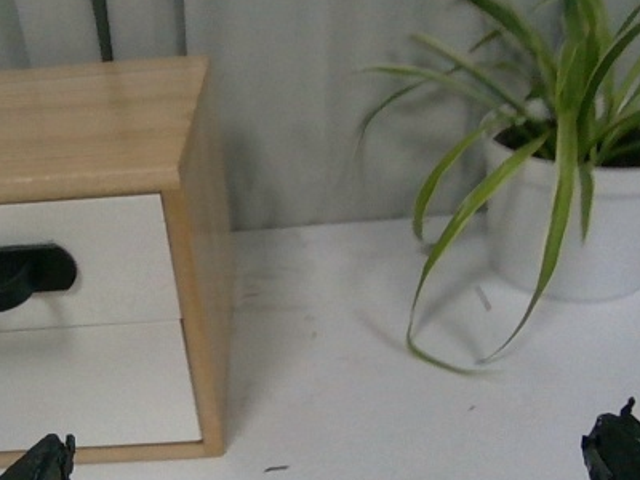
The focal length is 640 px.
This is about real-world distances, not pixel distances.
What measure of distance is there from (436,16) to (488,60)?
0.226ft

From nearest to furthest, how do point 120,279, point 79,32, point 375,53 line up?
point 120,279
point 79,32
point 375,53

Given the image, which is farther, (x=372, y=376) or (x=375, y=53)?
(x=375, y=53)

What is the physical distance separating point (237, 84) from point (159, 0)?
104 mm

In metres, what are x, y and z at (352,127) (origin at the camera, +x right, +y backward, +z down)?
(0.031, -0.667, -0.114)

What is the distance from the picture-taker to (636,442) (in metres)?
0.093

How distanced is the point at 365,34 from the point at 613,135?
0.233 meters

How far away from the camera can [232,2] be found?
58.5cm

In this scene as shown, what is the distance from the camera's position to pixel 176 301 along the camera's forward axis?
0.355 metres

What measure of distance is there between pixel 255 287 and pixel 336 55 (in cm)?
23.4

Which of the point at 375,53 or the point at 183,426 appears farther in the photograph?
the point at 375,53

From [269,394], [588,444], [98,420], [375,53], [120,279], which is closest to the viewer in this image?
[588,444]

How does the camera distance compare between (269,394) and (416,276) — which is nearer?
(269,394)

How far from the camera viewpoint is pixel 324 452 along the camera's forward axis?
432 mm

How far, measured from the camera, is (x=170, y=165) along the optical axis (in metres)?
0.320

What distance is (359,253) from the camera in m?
0.676

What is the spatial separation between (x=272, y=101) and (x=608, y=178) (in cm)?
30.8

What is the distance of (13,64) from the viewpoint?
59.0 centimetres

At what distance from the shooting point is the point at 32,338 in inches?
14.12

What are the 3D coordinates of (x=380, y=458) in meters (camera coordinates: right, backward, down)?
(0.040, -0.428, 0.148)

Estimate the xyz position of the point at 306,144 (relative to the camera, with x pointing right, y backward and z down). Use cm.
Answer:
(-1.6, -67.1, -9.7)

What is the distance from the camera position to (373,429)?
0.451 meters

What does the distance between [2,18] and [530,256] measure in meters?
0.520
